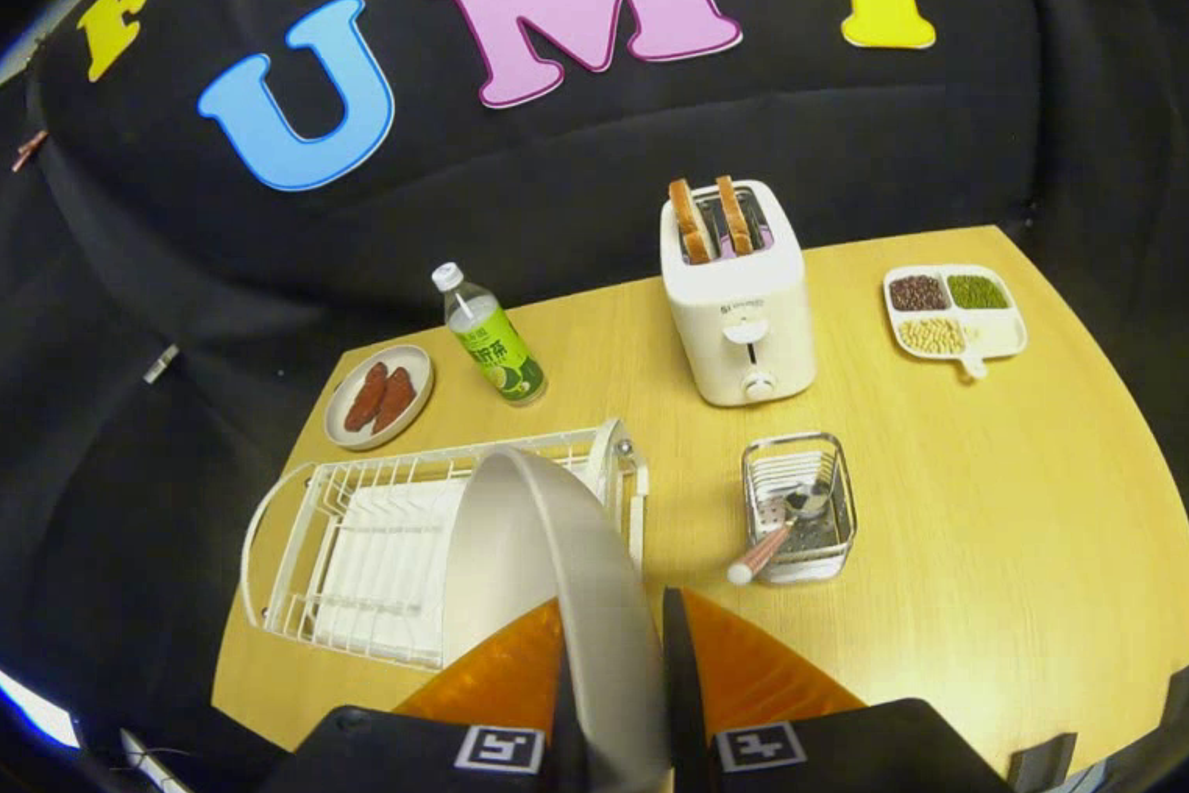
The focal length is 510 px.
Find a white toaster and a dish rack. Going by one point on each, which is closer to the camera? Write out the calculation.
White toaster: pixel (735, 294), depth ≈ 39.3 cm
Dish rack: pixel (361, 578), depth ≈ 47.2 cm
Comparison: 39.3 < 47.2
Closer: white toaster
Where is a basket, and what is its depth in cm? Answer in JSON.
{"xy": [784, 461], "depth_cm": 36.9}
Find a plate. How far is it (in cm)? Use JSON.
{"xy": [403, 356], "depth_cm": 72.4}
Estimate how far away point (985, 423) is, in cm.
39.6
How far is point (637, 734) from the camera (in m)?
0.08
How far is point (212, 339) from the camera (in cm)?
76.0
